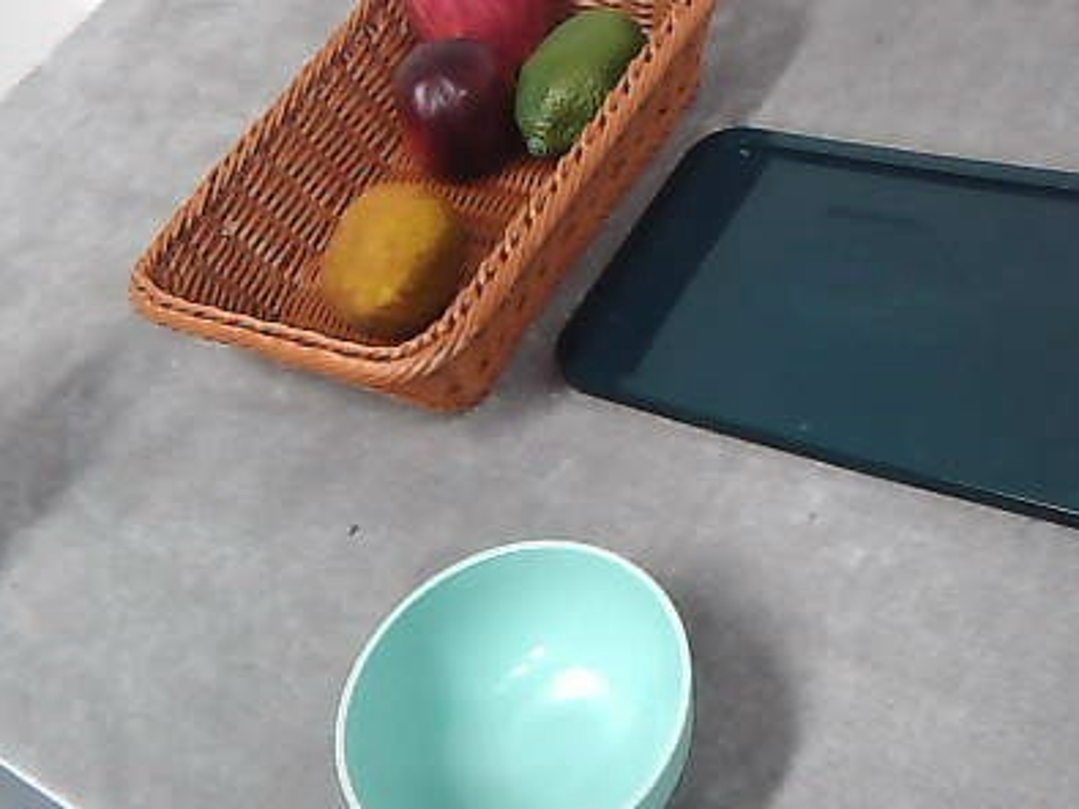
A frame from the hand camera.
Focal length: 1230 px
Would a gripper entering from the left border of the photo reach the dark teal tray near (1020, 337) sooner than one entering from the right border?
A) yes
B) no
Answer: B)
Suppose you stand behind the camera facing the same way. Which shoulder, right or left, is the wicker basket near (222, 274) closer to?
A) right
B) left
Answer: B)
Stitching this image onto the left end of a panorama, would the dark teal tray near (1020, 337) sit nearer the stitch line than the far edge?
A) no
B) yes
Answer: B)
